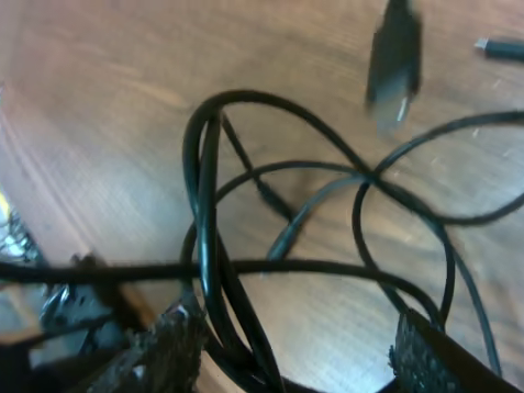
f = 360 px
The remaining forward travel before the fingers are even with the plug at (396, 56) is 7.2 in.
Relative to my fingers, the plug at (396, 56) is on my right.
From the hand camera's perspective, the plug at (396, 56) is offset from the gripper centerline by 2.2 in up.
